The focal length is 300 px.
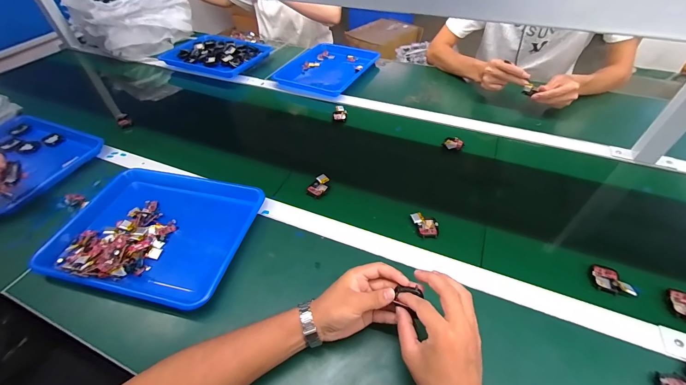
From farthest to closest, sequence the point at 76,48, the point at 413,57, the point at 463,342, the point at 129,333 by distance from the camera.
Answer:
1. the point at 413,57
2. the point at 76,48
3. the point at 129,333
4. the point at 463,342

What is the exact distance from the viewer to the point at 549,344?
16.99 inches

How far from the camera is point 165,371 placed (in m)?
0.344

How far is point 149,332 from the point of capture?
44.8cm

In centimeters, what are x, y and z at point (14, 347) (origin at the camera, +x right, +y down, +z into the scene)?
(-61.9, 29.2, 57.3)

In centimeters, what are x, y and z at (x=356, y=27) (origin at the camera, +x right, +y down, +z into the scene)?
(10.6, -132.7, 244.8)

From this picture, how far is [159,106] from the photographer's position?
4.714 ft

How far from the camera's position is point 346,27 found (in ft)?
8.217

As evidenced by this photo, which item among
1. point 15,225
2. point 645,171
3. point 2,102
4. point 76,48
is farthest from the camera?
point 76,48

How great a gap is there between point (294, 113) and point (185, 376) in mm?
1168

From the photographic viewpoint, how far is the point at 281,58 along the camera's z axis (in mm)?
1142

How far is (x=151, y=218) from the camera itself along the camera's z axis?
569mm

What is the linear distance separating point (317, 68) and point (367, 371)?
892mm

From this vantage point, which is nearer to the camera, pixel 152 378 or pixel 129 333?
pixel 152 378

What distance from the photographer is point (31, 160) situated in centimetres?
70.1

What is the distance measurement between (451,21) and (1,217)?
119.7 centimetres

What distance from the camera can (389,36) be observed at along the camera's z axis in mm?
2305

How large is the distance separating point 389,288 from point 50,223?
65.6 centimetres

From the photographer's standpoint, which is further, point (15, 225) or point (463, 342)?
point (15, 225)

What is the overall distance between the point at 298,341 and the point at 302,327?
18mm

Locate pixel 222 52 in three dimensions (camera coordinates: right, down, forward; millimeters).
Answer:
(-402, -468, 1014)

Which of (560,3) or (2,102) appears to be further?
(2,102)

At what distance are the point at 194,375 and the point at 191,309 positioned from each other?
12.5 cm
